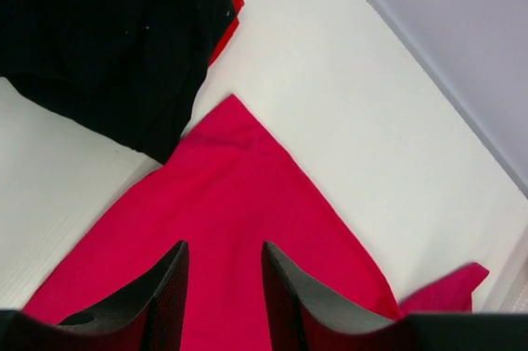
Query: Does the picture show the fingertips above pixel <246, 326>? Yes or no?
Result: yes
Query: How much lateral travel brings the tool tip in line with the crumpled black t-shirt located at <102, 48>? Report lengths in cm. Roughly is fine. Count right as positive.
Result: -10
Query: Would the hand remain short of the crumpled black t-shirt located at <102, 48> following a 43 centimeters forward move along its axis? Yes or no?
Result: no
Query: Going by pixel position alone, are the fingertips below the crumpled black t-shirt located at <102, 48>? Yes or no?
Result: yes
